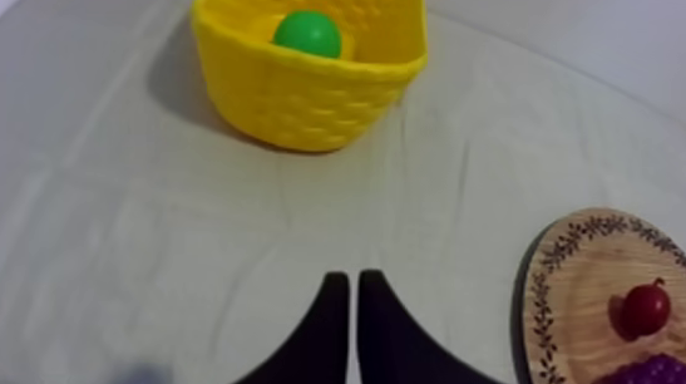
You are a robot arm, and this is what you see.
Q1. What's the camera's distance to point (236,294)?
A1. 34.6 centimeters

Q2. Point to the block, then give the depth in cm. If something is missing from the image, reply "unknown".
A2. unknown

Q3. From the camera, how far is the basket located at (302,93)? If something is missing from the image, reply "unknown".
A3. 36.7 centimeters

